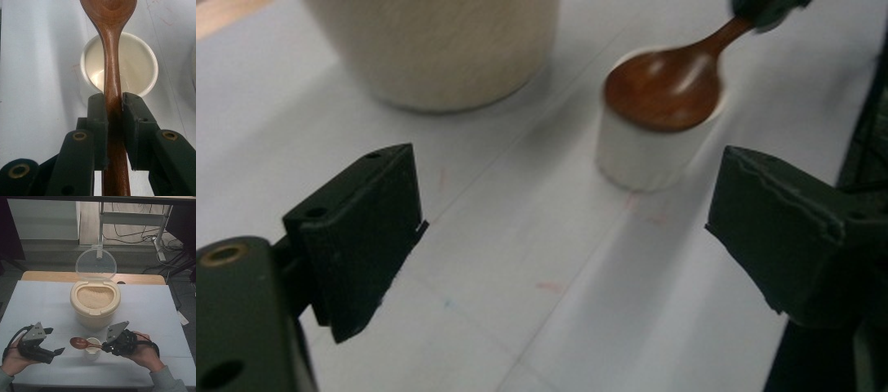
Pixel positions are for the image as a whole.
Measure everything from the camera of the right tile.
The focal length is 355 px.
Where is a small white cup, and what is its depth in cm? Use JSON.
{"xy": [641, 154], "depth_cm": 20.1}
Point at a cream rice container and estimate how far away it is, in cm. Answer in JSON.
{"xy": [441, 49], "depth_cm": 20.1}
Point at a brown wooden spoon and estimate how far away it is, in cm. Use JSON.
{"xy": [668, 87], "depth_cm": 19.1}
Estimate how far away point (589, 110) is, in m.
0.272
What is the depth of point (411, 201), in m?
0.092
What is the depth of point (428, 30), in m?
0.189
